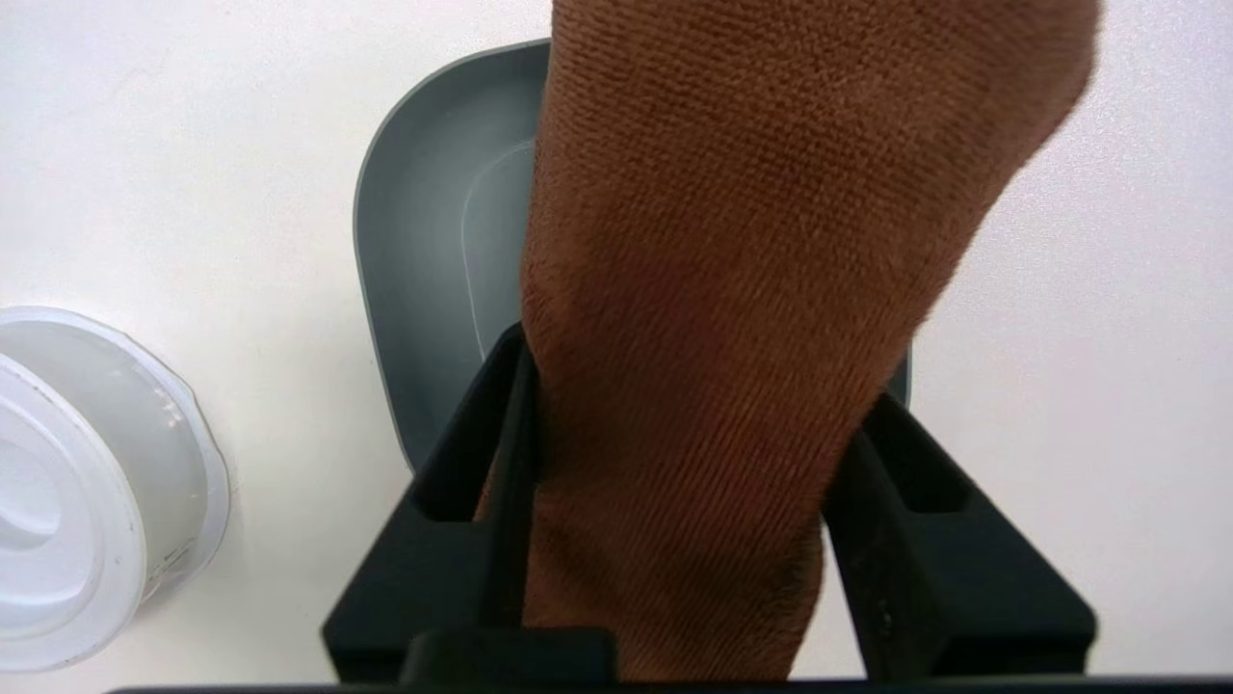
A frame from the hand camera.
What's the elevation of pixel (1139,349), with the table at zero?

0.0 centimetres.

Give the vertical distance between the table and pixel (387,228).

1.7 centimetres.

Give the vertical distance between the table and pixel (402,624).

11.8 centimetres.

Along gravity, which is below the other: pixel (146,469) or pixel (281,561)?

Pixel (281,561).

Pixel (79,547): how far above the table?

2.8 centimetres.

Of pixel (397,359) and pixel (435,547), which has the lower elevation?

Pixel (397,359).

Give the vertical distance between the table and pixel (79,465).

3.2 centimetres.

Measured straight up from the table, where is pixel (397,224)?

1.5 centimetres.

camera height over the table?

17.6 centimetres.

